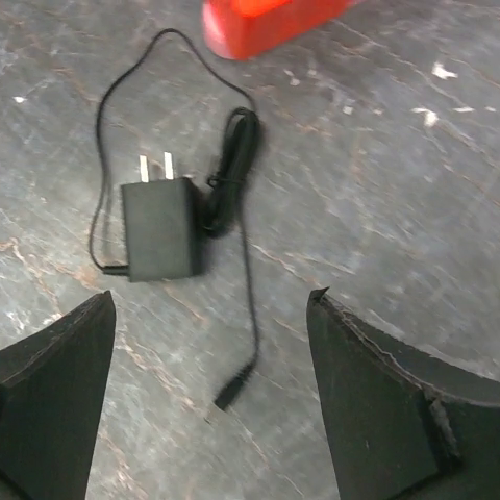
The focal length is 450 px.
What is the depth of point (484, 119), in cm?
22.9
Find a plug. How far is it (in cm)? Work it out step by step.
Pixel: (160, 202)
Edge pixels: (159, 179), (167, 280)
Size in the image = √((167 - 159)² + (280 - 179)²) = 101 px
True size ≈ 4.8 cm
Distance from the camera = focal length · true size / size in the image = 450 · 4.8 / 101 = 21.4 cm
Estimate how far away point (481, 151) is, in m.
0.228
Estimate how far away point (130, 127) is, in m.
0.244
